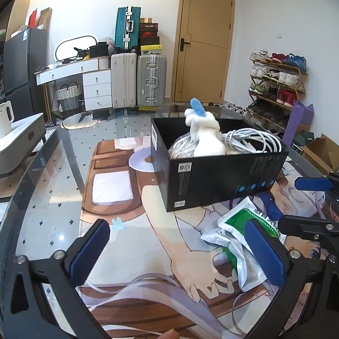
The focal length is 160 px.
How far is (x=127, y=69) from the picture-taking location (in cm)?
151.3

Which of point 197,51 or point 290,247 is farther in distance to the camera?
point 197,51

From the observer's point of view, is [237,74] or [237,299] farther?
[237,74]

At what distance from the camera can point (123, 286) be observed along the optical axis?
111 millimetres

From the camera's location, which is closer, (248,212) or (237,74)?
(248,212)

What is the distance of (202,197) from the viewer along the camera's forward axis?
7.27 inches

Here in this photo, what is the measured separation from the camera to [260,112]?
1.516 m

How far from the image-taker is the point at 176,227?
169mm

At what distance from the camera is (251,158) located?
0.166m

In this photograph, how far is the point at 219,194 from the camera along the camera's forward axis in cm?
18.9

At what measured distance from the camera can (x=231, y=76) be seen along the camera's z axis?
215.0 cm

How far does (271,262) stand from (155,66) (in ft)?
6.355

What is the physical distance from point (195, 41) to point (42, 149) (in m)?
2.478

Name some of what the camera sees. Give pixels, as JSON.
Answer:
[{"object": "glass table", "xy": [48, 182]}]

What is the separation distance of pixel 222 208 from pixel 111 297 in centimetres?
16.3

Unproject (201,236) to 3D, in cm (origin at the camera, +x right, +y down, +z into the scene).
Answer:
(3.2, 6.7, 14.9)

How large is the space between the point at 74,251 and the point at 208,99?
2788mm

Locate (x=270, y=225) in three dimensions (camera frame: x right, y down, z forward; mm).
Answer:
(115, 63, 149)
